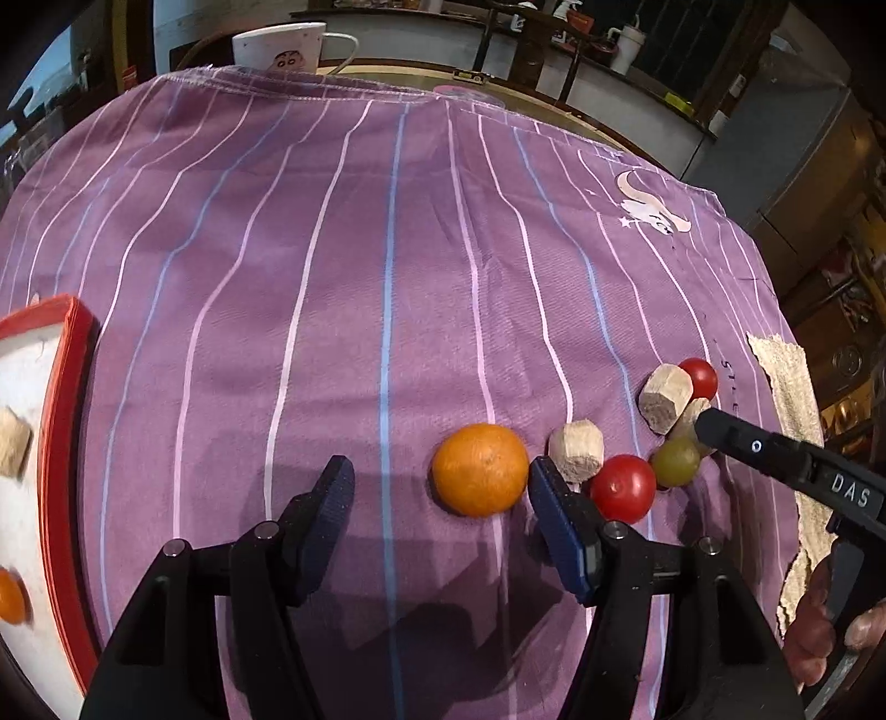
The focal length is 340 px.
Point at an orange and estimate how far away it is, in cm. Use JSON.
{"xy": [480, 470], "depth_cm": 10.8}
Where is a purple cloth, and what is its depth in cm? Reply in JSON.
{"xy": [332, 249], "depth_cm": 16.6}
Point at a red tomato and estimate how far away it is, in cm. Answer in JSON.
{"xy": [623, 488], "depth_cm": 11.6}
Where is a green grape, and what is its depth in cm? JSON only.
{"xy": [674, 459], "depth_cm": 13.5}
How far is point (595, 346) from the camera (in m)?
0.175
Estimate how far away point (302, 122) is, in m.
0.239
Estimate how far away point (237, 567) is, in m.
0.057
